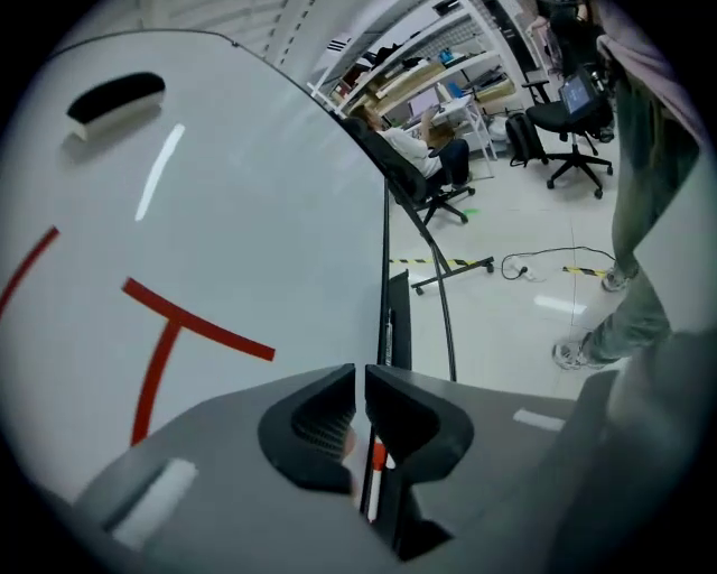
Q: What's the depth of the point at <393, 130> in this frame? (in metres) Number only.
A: 0.888
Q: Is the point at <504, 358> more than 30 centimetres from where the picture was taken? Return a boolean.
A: True
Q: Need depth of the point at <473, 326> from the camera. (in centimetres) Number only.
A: 90.7
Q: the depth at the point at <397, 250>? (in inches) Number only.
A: 69.1
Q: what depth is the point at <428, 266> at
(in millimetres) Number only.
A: 1392
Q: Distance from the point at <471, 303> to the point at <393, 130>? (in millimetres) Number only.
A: 1260
